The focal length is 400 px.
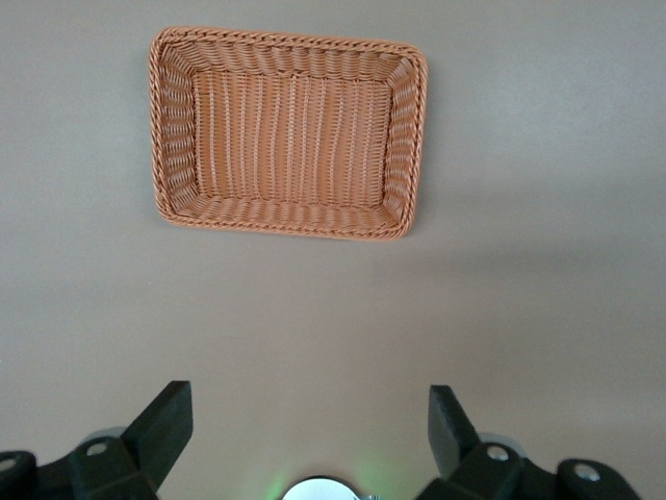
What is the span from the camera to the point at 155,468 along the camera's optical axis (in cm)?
12.2

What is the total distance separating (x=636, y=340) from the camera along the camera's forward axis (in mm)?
636

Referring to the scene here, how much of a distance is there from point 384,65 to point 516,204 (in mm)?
275

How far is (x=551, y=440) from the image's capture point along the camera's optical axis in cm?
67.8

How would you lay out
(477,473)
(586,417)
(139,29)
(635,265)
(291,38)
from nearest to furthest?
(477,473) → (291,38) → (139,29) → (635,265) → (586,417)

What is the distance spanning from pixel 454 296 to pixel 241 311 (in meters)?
0.331

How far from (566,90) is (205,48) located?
0.487 meters

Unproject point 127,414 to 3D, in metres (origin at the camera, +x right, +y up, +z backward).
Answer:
(-0.353, -0.270, -0.676)

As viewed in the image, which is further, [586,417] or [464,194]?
[586,417]

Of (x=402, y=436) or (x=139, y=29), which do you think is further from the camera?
(x=402, y=436)

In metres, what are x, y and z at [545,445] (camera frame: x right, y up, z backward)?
(0.357, -0.325, -0.681)

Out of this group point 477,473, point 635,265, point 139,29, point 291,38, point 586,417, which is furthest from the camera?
point 586,417

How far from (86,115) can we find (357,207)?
40.6cm

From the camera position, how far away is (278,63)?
527 millimetres

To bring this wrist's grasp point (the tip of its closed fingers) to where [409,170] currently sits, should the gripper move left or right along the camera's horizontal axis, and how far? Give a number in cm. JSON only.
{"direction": "right", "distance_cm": 10.5}

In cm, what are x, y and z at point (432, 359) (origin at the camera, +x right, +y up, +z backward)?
(15.4, -16.9, -64.7)

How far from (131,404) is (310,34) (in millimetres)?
643

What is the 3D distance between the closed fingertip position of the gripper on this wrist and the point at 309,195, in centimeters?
44.8

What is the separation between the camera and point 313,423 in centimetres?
67.6

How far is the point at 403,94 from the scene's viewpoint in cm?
52.8

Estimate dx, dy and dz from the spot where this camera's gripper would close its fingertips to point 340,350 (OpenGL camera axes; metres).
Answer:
(0.018, -0.091, -0.481)

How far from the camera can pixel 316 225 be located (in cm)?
54.9

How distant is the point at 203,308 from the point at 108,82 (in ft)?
1.148

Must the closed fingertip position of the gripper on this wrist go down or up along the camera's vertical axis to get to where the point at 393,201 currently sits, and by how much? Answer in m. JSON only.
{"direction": "up", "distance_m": 0.136}

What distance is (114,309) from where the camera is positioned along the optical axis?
63.4 cm

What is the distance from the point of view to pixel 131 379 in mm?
662

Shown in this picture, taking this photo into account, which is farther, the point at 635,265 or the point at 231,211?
the point at 635,265
